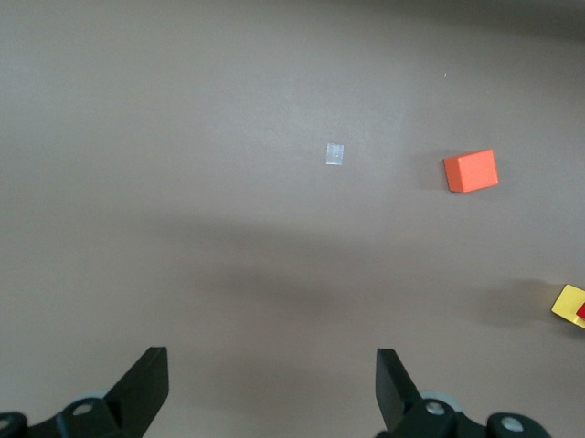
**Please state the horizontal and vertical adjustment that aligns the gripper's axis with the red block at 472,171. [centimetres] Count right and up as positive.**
+25.2, +10.5

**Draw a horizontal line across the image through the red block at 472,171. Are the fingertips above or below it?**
below

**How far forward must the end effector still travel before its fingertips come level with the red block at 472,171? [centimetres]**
33.0

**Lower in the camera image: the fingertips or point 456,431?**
point 456,431

